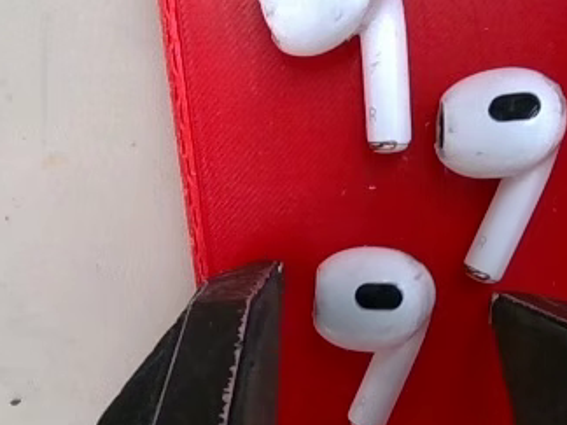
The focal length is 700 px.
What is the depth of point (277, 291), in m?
0.10
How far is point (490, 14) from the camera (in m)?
0.10
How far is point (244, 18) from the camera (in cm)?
9.4
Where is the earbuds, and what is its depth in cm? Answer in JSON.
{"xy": [375, 305], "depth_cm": 9.5}
